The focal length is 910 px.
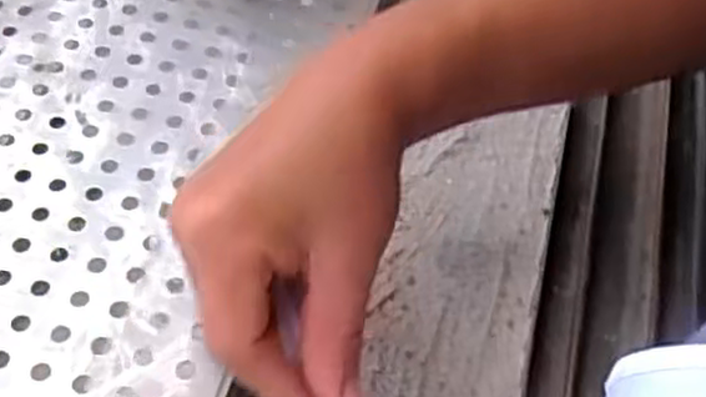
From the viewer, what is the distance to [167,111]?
1.410 feet

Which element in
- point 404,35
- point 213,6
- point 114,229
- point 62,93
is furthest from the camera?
point 213,6

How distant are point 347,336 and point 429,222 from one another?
14.1 cm

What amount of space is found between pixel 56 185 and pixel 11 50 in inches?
3.78

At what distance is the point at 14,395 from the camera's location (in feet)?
1.089

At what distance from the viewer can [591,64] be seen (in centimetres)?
37.0

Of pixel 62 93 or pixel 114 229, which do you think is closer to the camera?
pixel 114 229

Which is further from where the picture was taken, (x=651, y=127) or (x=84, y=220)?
(x=651, y=127)

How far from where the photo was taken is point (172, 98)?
0.436 m

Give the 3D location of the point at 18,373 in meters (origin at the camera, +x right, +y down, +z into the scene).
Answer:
(-0.129, 0.068, 0.337)

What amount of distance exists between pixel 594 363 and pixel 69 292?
0.710 feet

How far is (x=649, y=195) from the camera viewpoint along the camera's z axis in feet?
1.441

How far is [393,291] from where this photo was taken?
0.404m

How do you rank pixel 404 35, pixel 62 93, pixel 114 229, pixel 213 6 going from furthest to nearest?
pixel 213 6, pixel 62 93, pixel 114 229, pixel 404 35

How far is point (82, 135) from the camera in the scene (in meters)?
0.417

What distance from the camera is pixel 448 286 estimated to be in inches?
16.14

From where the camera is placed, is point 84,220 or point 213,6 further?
point 213,6

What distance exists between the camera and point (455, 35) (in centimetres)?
32.9

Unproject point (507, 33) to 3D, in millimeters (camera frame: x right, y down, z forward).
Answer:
(55, -60, 342)

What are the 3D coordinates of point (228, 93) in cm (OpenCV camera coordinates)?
(-6.1, -5.1, 44.1)

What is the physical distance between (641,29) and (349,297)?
0.542ft

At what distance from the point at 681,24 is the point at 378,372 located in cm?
18.4
